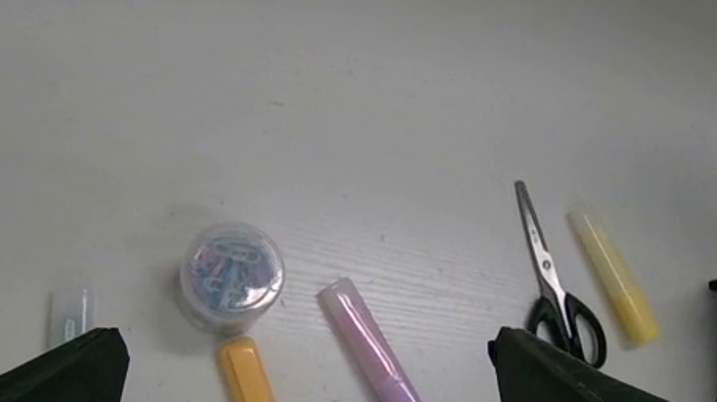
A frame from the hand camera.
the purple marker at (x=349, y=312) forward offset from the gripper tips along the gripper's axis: 159 millimeters
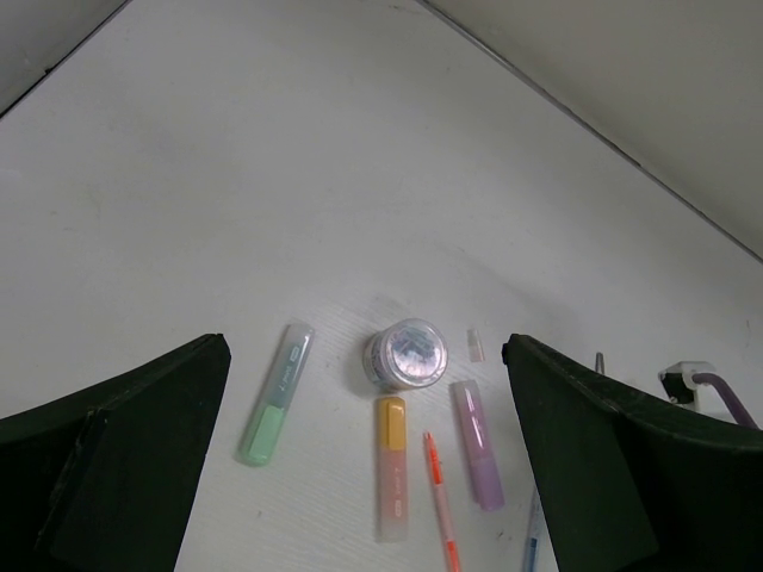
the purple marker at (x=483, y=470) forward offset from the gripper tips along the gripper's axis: 59 millimeters
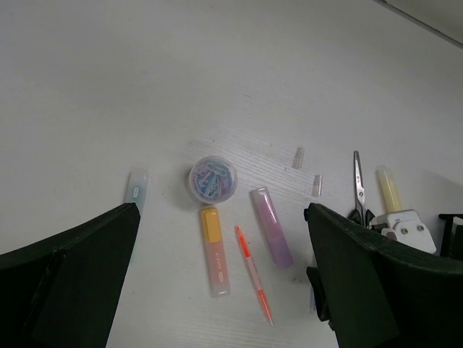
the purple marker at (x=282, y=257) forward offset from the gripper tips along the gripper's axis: 82 millimeters
